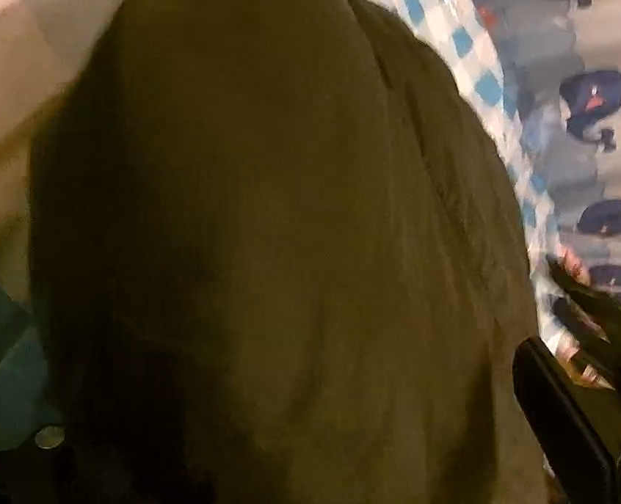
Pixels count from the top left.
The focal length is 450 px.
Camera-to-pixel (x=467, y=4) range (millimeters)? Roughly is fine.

Pixel (x=467, y=4) appears at a camera distance of 691 millimetres.

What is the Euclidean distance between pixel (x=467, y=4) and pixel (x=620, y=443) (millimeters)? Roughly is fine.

Taking depth into account, pixel (x=467, y=4) and pixel (x=620, y=443) are 818 millimetres apart.

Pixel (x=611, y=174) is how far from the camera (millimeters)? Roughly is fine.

Pixel (x=611, y=174) is at a depth of 1113 millimetres.

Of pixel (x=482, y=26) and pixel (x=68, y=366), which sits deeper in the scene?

When pixel (x=482, y=26) and pixel (x=68, y=366) are compared by camera distance, the farther is pixel (x=482, y=26).

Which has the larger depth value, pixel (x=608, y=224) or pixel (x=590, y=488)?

Of the pair pixel (x=608, y=224) and pixel (x=590, y=488), the one farther out is pixel (x=608, y=224).

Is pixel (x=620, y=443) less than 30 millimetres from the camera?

No

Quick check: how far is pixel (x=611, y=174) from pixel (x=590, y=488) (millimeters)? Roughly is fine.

A straight line from pixel (x=611, y=174) to pixel (x=590, y=488) would be 1364 millimetres long.

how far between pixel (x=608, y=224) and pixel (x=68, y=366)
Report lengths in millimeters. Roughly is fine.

Between pixel (x=608, y=224) and pixel (x=68, y=366), the distance is 1552 millimetres.

